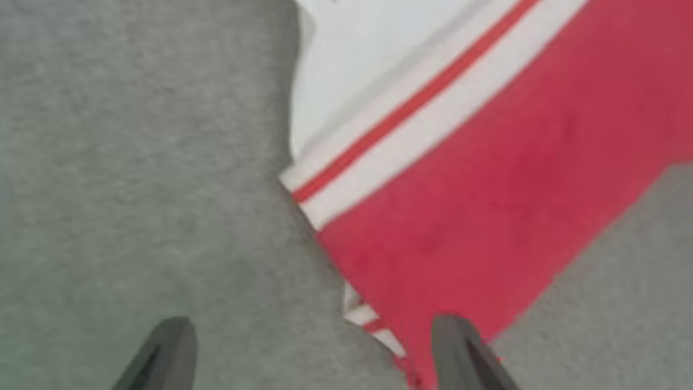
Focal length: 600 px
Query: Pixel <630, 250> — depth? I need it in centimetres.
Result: Around 19.2 cm.
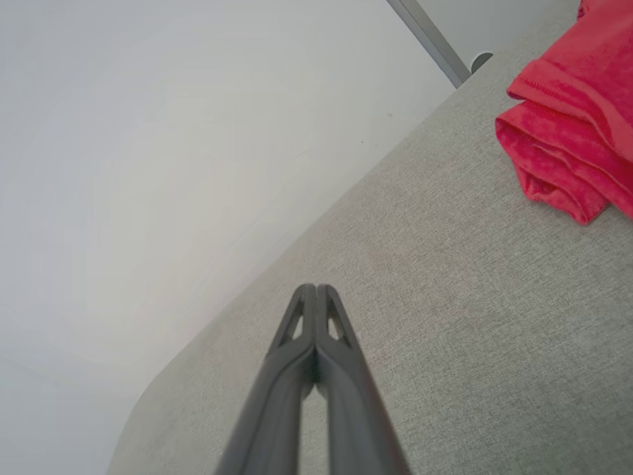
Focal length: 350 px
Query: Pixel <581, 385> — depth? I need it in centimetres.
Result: Around 14.4 cm.
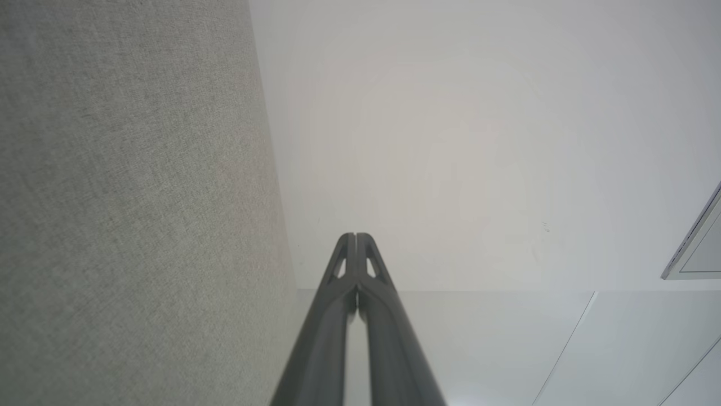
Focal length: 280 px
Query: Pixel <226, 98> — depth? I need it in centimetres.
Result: Around 26.3 cm.
